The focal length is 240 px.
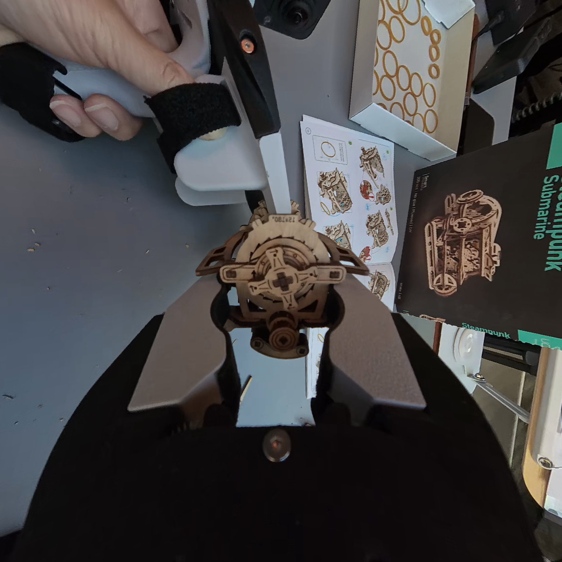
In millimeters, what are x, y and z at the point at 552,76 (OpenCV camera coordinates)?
(2096, -1578, 1822)

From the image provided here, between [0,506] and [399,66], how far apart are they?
1.794 feet

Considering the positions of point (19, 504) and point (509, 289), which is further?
point (509, 289)

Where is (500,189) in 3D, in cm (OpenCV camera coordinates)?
(22.5, -9.4, 24.1)

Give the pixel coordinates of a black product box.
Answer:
(480, 237)

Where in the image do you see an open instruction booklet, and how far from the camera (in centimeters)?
(346, 197), 26.0 centimeters

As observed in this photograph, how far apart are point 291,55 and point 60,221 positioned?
0.797ft

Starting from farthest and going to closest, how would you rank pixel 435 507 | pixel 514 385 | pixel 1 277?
pixel 514 385 > pixel 1 277 > pixel 435 507

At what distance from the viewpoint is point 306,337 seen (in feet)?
0.38

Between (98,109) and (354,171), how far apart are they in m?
0.23

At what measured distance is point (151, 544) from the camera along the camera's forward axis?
0.125 feet

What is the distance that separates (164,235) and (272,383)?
0.18 meters

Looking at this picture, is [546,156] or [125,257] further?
[546,156]

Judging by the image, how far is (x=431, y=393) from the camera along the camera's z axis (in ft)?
0.21

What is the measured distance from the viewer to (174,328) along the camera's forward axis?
8.5 centimetres

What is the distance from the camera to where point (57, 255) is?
0.16 m

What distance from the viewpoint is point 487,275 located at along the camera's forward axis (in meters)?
0.24

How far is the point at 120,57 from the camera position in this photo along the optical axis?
9.9 cm

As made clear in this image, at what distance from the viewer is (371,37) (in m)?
0.24
